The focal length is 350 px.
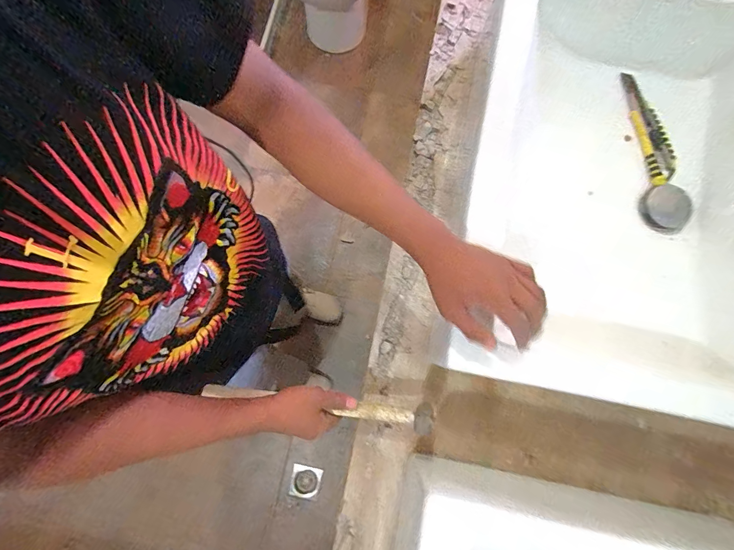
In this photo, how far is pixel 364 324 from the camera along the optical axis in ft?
4.28

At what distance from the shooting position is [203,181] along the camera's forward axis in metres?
0.29

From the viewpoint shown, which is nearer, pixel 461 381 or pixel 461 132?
pixel 461 381

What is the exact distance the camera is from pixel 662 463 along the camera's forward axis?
50.7cm

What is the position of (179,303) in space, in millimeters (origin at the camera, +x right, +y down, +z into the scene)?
(-172, 26, 318)

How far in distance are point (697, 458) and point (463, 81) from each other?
0.69 meters

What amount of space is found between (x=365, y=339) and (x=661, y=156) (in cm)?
97.7

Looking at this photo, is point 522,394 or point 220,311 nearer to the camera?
point 220,311

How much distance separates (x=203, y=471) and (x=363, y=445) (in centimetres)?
116.5

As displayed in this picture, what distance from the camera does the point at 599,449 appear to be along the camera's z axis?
50.8 centimetres

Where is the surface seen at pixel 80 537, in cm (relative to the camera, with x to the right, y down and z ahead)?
(-104.6, 95.8, 126.4)

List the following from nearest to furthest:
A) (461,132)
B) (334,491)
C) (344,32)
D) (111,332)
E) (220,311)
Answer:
(111,332) < (220,311) < (461,132) < (334,491) < (344,32)

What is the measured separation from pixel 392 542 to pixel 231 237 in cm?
46.1

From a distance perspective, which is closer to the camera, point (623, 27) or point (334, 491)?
point (623, 27)

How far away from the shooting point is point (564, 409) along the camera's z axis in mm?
506

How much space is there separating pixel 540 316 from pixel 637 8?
0.49 metres

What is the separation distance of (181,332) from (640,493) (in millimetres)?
660

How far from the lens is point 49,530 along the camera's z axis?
1275 millimetres

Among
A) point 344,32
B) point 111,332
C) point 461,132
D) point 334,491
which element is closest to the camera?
point 111,332

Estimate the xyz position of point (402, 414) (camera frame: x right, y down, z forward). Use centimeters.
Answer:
(4.6, 18.0, 44.6)

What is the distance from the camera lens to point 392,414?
1.469ft

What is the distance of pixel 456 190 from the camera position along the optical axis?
554 mm

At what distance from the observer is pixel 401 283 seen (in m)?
0.54
